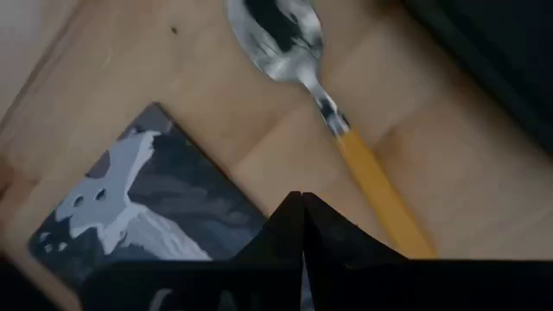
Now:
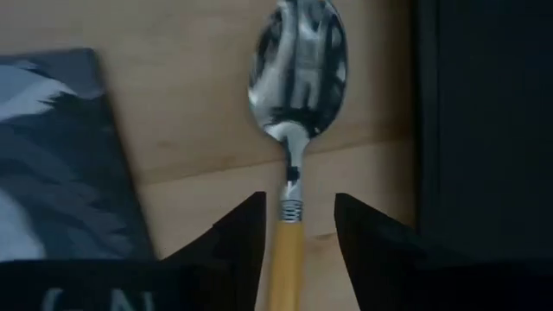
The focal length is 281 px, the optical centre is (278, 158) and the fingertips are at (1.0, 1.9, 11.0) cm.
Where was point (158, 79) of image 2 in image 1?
[197, 92]
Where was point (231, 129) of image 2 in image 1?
[259, 94]
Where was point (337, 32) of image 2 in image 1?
out of view
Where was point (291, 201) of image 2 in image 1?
[334, 121]
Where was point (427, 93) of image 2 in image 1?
out of view
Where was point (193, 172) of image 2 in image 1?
[256, 139]
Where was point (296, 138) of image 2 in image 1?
[303, 67]
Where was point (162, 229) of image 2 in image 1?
[259, 194]
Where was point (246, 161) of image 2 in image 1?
[284, 109]
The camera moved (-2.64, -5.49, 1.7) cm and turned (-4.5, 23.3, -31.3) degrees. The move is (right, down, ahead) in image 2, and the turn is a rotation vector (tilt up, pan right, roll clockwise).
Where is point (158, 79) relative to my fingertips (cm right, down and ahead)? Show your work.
Match in image 1: (197, 92)
Lens distortion: small
With the camera's turn undone = (197, 92) rotated by (4.5, -23.3, 31.3) degrees = (120, -22)
Disparity in y = -22 − 79 = -101 px
Pixels from centre = -22 − 158 = -180 px
Depth = (focal length × move down − pixels from centre × move ahead) / disparity = (281 × (-5.49) − (-180) × 1.7) / (-101) = (-1542.69 − (-306)) / (-101) = -1236.69 / (-101) = 12.2 cm
Right of the camera = (x − centre x) × depth / focal length = (158 − 278) × 12.2 / 281 = -5.2 cm
Down from the camera = (y − centre y) × depth / focal length = (79 − 158) × 12.2 / 281 = -3.4 cm
Offset = (right, down, depth) − fingertips = (-5.2, -3.4, 12.2) − (1.0, 1.9, 11.0) = (-6.2, -5.3, 1.2) cm
Between the fingers? no
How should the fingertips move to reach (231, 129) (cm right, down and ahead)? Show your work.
Match in image 1: (259, 94)
Lens distortion: small
With the camera's turn undone = (259, 94) rotated by (4.5, -23.3, 31.3) degrees = (188, 31)
Disparity in y = 31 − 129 = -98 px
Pixels from centre = 31 − 158 = -127 px
Depth = (focal length × move down − pixels from centre × move ahead) / disparity = (281 × (-5.49) − (-127) × 1.7) / (-98) = (-1542.69 − (-215.9)) / (-98) = -1326.79 / (-98) = 13.5 cm
Right of the camera = (x − centre x) × depth / focal length = (231 − 278) × 13.5 / 281 = -2.3 cm
Down from the camera = (y − centre y) × depth / focal length = (129 − 158) × 13.5 / 281 = -1.4 cm
Offset = (right, down, depth) − fingertips = (-2.3, -1.4, 13.5) − (1.0, 1.9, 11.0) = (-3.3, -3.3, 2.5) cm
Between the fingers? no
